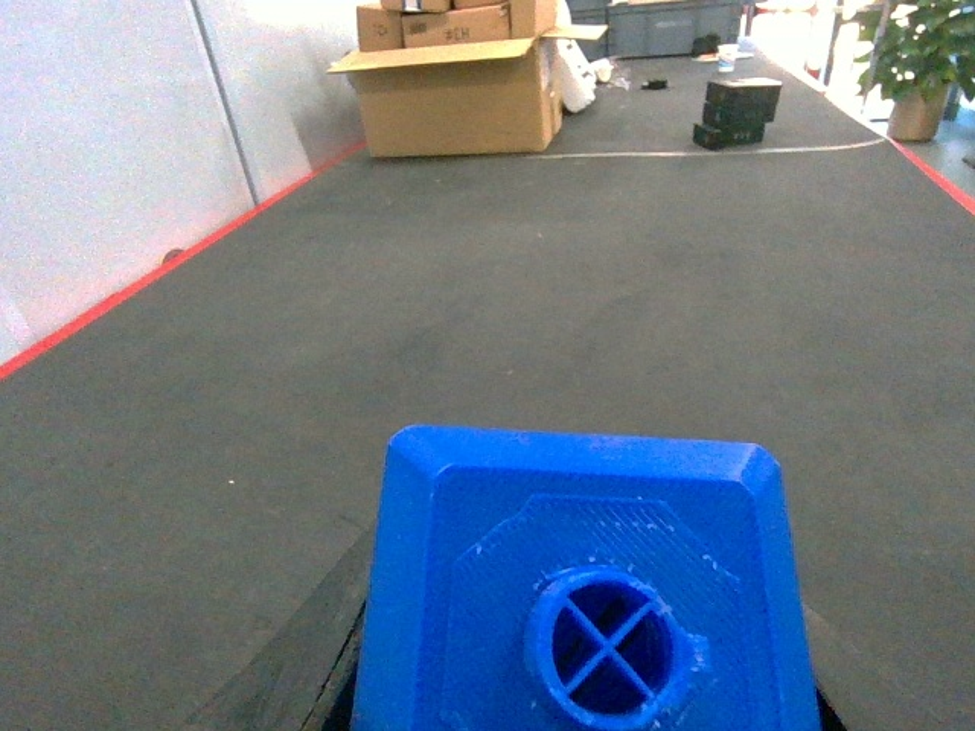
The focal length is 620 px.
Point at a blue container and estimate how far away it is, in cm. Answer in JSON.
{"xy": [570, 582], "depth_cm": 6.3}
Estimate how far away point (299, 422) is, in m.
0.633
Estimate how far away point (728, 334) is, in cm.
70.4
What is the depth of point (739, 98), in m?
1.331
